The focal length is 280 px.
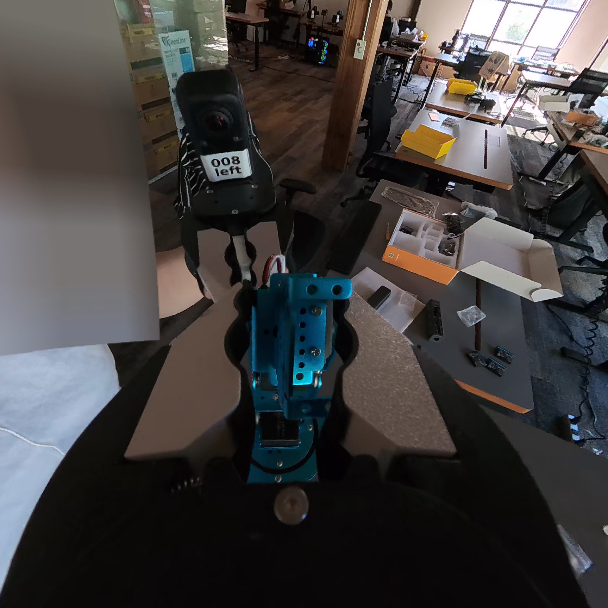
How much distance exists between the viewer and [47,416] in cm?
26.3

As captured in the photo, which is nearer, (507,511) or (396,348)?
(507,511)

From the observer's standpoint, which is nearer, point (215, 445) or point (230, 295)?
point (215, 445)

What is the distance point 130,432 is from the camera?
6.5 centimetres

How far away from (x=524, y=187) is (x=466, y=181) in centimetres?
254.6

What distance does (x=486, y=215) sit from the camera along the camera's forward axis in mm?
1557

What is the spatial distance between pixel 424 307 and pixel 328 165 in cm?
280.6

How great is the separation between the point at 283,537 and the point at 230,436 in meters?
0.028

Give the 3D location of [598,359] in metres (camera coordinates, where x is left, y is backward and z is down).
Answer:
(-1.988, -1.966, 0.379)

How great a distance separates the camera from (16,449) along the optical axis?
0.237m

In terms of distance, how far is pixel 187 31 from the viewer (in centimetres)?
256.3

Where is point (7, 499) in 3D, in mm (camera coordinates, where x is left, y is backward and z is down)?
(241, -221, 159)

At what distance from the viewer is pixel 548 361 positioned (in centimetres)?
188.8

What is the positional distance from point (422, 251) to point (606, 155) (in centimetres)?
259.4

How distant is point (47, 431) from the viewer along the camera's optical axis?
261mm

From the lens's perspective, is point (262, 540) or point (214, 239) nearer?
point (262, 540)

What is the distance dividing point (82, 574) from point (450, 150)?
2566mm

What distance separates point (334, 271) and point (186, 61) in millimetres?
2889

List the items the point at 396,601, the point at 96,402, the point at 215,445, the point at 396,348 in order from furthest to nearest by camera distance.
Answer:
the point at 96,402, the point at 396,348, the point at 215,445, the point at 396,601

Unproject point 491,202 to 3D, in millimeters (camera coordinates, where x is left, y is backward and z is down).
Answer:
(-2134, -3309, -1149)

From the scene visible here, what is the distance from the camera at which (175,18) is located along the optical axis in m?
2.407

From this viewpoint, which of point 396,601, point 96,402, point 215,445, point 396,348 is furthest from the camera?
point 96,402

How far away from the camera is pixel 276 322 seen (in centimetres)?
13.7
